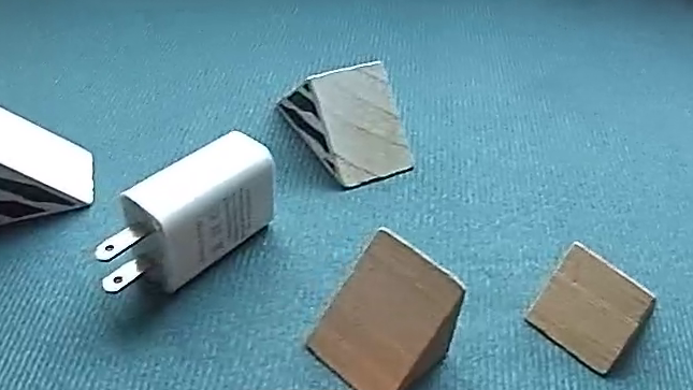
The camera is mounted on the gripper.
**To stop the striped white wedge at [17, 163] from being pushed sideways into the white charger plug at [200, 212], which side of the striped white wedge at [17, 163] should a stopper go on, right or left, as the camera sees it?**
Right.

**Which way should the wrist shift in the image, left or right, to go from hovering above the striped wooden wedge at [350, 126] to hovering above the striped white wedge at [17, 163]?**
Left.

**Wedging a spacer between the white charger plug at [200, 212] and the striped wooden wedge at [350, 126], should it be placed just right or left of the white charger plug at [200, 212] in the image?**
Right.

